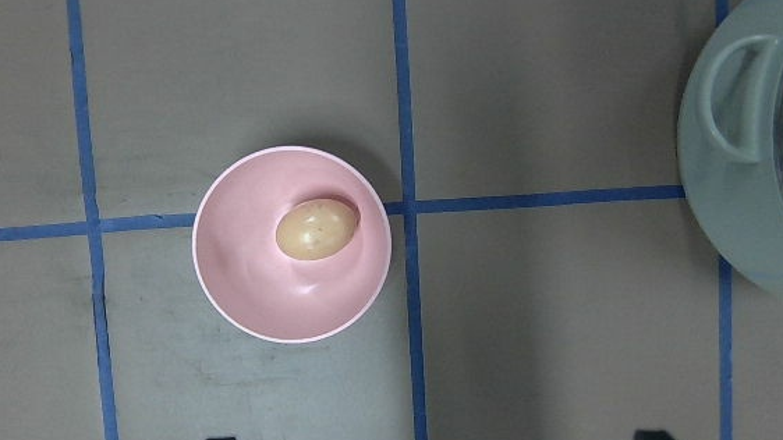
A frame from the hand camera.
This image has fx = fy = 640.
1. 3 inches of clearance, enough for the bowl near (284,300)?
No
